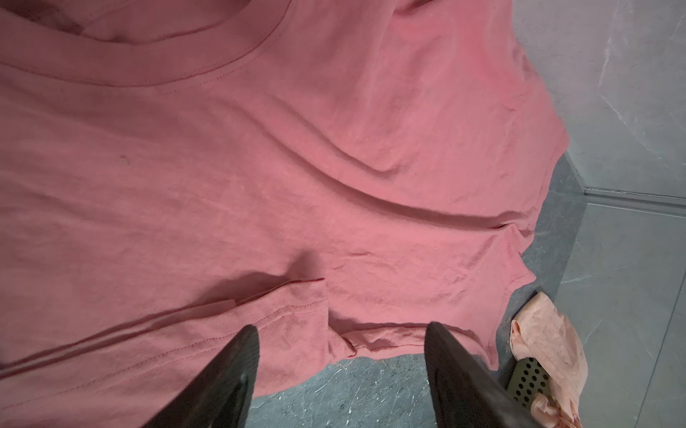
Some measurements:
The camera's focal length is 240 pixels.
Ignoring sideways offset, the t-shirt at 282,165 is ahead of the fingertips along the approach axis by 0.110 meters.
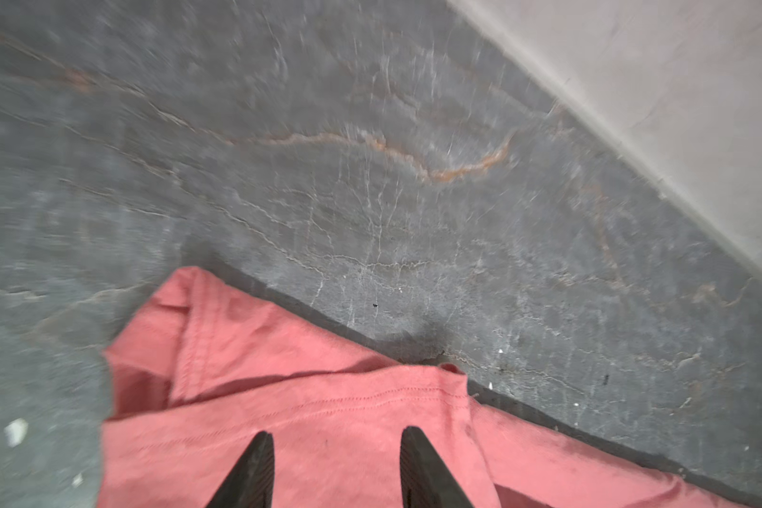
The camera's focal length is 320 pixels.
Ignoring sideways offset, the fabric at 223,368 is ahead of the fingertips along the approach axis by 0.063 meters.
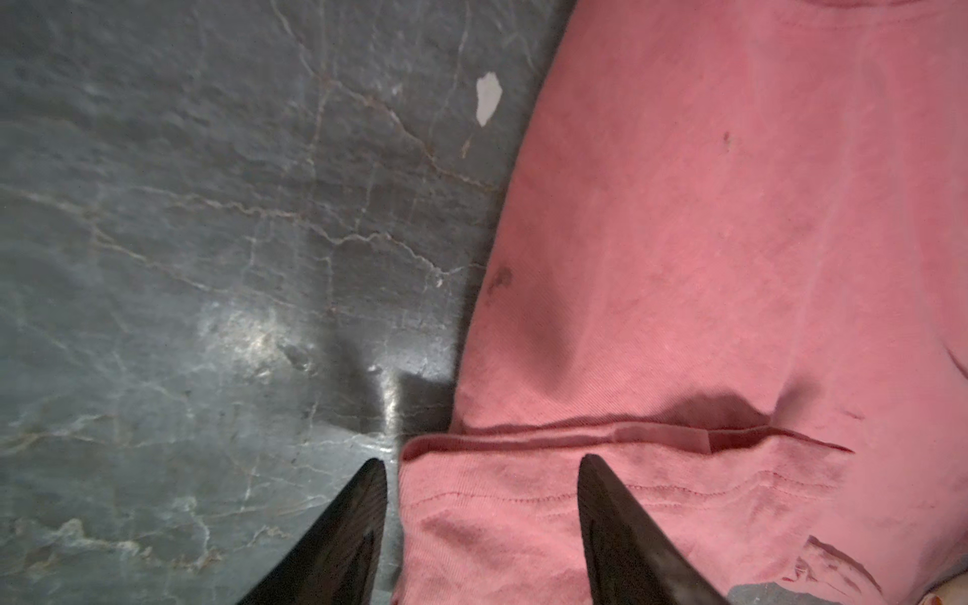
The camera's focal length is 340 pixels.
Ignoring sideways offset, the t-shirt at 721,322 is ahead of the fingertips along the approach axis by 0.039 meters.
